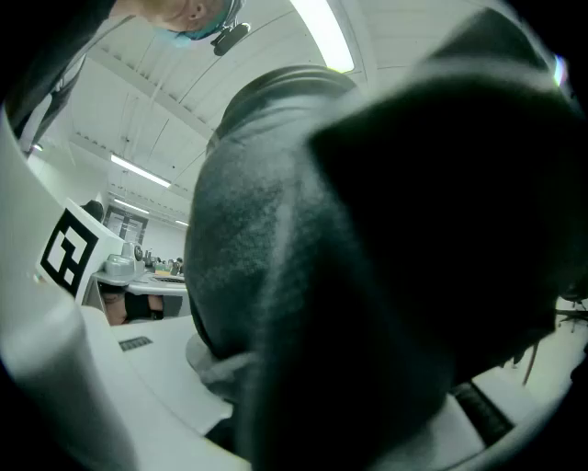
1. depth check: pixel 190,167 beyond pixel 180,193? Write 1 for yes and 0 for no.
0
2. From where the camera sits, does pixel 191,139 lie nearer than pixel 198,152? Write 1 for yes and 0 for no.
1
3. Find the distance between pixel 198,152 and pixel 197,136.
0.34 metres
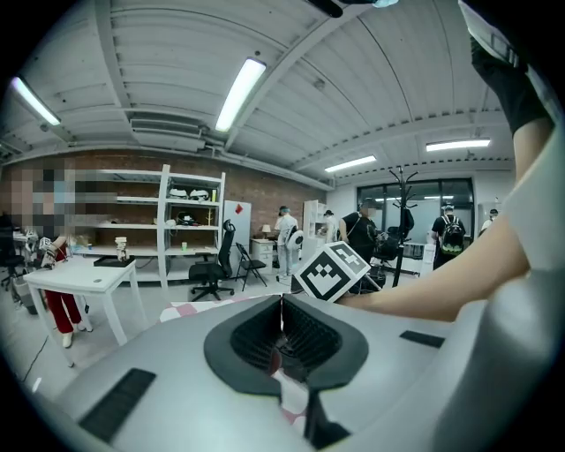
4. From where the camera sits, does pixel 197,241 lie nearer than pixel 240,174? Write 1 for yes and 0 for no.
1
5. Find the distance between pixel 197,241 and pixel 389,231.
4.53 metres
